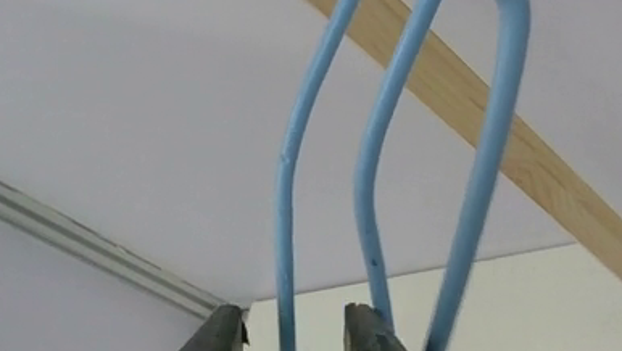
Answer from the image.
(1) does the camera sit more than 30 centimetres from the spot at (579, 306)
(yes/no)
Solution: yes
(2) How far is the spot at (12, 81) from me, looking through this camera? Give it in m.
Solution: 0.625 metres
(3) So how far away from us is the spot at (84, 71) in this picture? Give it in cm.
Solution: 58.7 centimetres
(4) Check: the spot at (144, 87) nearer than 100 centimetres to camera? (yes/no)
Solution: yes
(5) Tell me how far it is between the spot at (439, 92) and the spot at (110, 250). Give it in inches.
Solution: 27.0 inches
